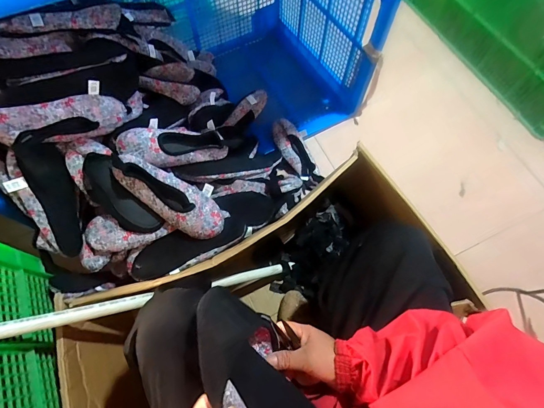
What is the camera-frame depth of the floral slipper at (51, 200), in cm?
65.3
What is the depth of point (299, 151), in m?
0.972
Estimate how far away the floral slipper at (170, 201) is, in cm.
66.0
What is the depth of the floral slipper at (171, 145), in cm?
73.2
